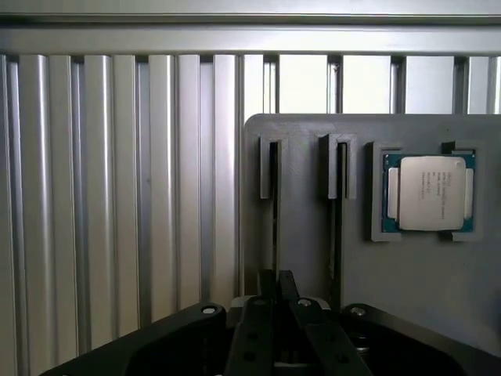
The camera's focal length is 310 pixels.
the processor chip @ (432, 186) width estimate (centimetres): 3.7
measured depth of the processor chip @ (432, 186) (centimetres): 17.1
